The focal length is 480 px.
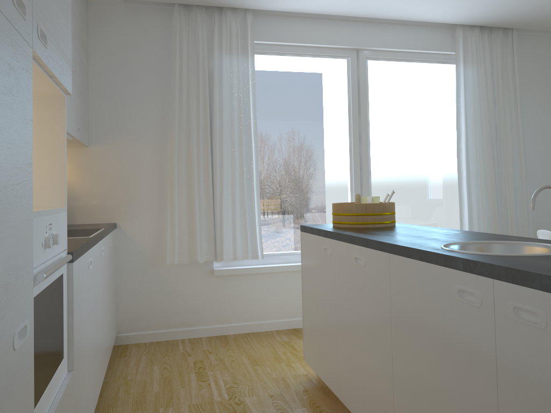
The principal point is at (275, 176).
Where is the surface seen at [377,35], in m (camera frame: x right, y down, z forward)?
(0.93, -1.29, 4.37)

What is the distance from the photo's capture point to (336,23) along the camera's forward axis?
14.0 feet

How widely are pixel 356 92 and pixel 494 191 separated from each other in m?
1.60

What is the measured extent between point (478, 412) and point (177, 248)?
109 inches

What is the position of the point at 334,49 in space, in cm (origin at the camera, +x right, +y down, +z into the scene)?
(54, -116, 432)

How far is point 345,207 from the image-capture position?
276 cm

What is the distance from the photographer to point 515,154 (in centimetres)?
460

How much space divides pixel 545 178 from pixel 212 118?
3355mm

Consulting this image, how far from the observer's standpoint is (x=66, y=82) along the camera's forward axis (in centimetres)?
173

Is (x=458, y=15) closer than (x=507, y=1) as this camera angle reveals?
No

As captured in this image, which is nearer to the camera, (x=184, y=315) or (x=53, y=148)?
(x=53, y=148)

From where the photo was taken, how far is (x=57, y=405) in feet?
4.91

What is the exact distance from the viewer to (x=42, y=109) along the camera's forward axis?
5.86 ft

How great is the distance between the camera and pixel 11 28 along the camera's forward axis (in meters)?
1.07

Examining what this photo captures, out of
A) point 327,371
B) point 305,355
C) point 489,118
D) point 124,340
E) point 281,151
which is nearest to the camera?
point 327,371

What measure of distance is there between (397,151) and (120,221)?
254 cm

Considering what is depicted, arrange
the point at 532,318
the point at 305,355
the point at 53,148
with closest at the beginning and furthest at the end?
the point at 532,318 < the point at 53,148 < the point at 305,355

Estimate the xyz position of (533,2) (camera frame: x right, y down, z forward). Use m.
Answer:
(2.16, -1.45, 3.99)

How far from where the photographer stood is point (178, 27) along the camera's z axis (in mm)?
3856

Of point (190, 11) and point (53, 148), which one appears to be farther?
point (190, 11)

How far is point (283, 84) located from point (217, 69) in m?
0.63

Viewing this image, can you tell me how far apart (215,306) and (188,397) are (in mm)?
1201

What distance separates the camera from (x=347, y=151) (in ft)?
14.3
